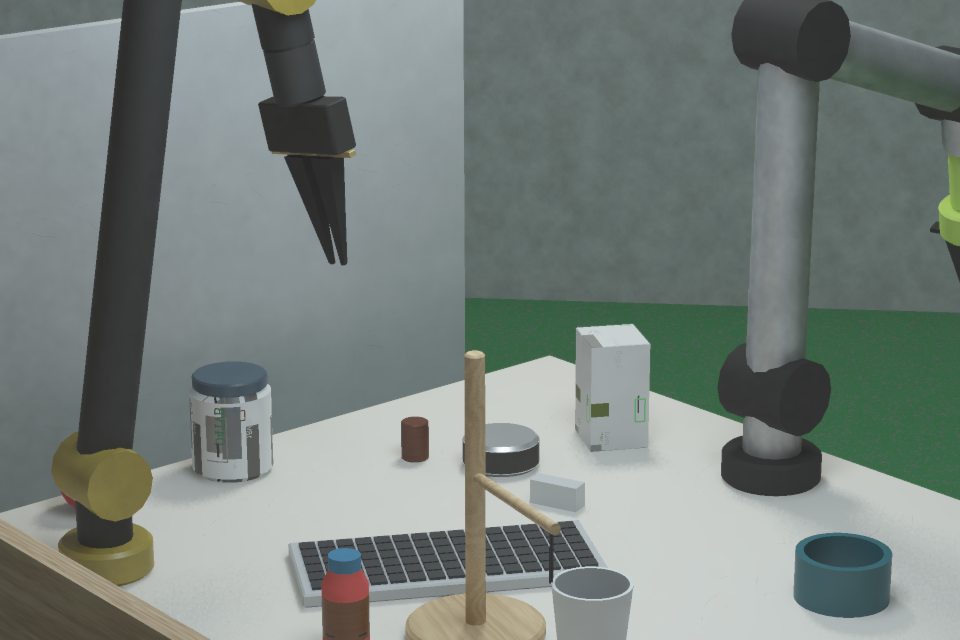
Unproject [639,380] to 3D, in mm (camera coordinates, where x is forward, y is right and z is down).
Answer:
(2564, 179, 68)

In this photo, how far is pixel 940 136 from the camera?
5350 millimetres

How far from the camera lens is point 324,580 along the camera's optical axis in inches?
81.75

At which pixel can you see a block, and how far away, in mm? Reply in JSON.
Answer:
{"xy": [557, 492], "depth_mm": 2415}

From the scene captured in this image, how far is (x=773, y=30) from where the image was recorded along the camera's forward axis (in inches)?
91.27

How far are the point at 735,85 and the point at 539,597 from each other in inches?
130.28

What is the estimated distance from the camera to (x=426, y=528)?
237.0 centimetres

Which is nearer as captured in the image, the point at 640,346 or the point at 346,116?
the point at 346,116

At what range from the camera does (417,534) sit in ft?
7.586

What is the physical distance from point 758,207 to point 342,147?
1.472 feet

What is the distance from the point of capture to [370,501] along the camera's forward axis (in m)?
2.441

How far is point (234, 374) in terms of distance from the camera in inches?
98.07

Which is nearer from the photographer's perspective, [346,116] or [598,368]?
[346,116]

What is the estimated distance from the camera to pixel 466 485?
2078mm

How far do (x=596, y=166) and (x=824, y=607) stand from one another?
3361 millimetres

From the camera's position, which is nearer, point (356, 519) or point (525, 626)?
point (525, 626)

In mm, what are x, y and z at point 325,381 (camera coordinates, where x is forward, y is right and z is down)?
(2905, -196, 78)

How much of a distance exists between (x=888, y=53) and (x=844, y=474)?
0.463 metres

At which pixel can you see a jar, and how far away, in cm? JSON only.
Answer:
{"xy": [231, 422], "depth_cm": 246.7}
